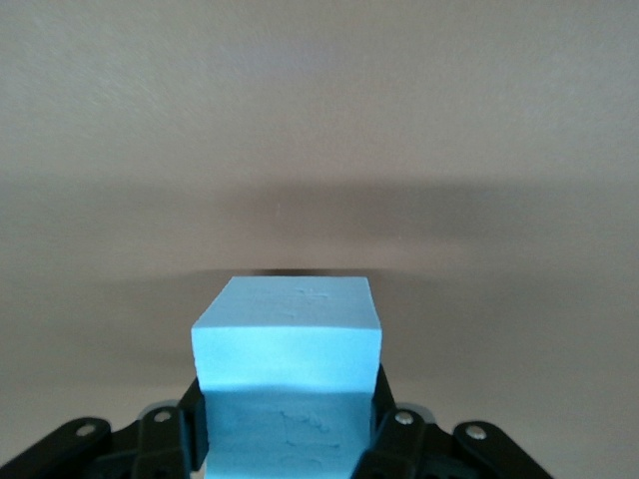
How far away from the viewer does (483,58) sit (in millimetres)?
183

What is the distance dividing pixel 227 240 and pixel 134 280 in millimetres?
54

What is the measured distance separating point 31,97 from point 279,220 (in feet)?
0.417

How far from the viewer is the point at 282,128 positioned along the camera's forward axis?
187mm

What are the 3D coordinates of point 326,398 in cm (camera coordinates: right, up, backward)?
(0.2, -5.0, -12.2)

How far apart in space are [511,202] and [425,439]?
0.462ft

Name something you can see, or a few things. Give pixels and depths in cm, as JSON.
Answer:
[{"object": "blue block", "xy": [287, 383], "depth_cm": 12.1}]

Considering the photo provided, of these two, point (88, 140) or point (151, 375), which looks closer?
point (88, 140)

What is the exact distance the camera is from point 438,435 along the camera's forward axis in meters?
0.112

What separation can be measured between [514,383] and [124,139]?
0.255m

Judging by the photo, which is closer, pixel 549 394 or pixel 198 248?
pixel 198 248

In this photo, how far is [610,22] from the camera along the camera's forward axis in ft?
0.599

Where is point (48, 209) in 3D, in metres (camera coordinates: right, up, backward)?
(-0.136, 0.016, -0.190)

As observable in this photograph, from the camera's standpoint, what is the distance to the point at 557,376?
0.232 meters

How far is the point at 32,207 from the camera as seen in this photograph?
19.0 cm

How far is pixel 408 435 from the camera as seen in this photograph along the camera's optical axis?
4.19 inches

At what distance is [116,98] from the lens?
179mm
